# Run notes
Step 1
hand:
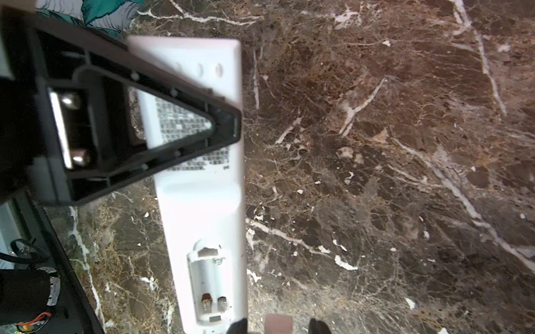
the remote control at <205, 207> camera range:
14 cm
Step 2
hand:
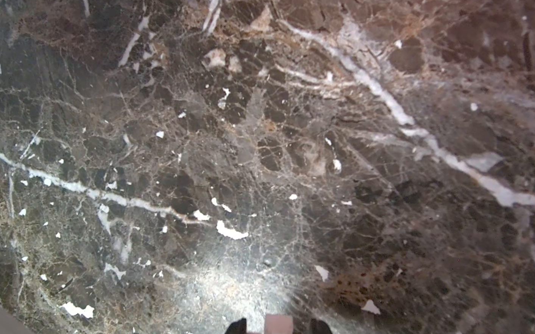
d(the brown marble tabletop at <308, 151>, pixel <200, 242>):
8 cm
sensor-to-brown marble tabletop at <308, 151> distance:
14 cm
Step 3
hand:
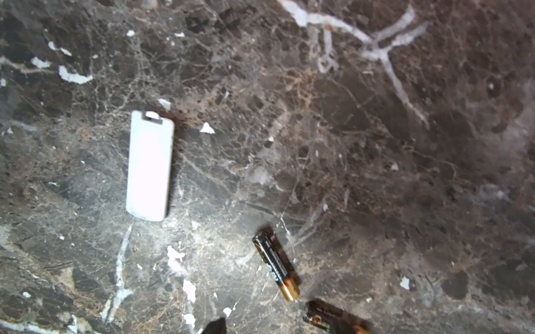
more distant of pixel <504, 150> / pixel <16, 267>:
pixel <16, 267>
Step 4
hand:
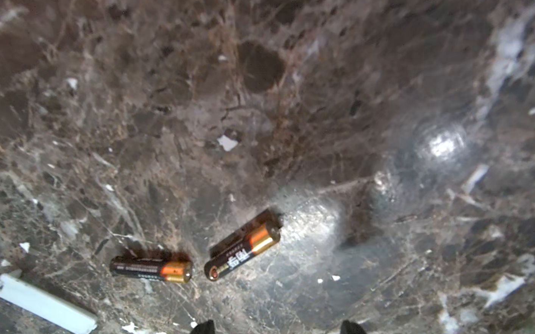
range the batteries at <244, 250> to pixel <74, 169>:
9 cm
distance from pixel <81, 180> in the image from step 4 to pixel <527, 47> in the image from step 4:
18 cm
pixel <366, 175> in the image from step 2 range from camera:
13 cm
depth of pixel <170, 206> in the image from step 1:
14 cm
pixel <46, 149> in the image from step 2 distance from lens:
21 cm
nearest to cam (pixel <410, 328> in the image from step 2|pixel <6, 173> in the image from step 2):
pixel <410, 328> in the image from step 2
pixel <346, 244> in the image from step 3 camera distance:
15 cm
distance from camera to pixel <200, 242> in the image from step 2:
16 cm
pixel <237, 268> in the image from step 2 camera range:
15 cm
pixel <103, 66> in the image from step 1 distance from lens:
10 cm
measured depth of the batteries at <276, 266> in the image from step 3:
15 cm
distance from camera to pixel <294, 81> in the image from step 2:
15 cm
